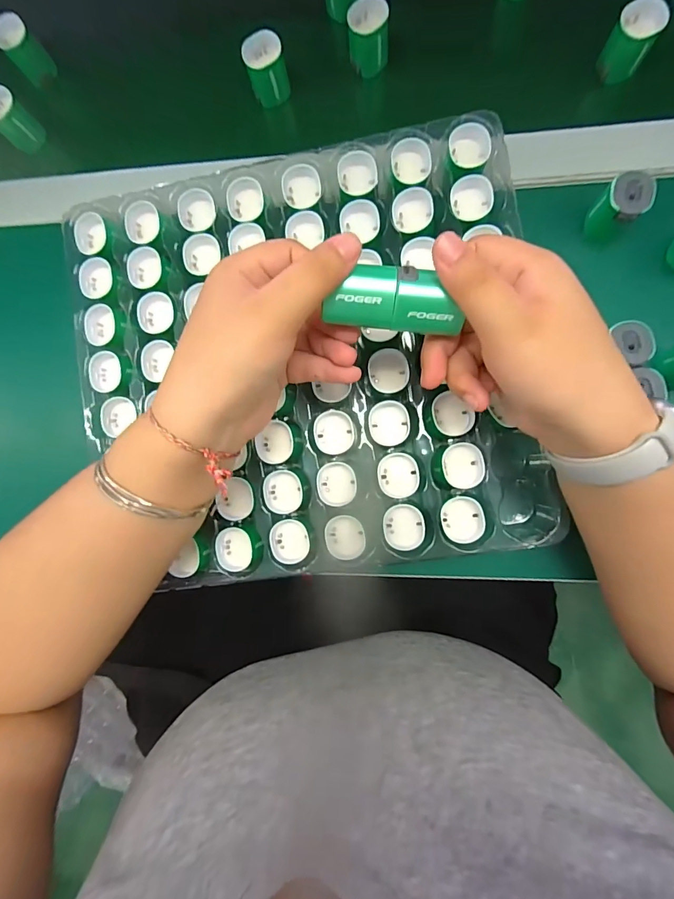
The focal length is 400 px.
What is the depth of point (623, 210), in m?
0.265
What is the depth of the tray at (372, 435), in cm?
29.1
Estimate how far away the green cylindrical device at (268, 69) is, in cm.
32.1
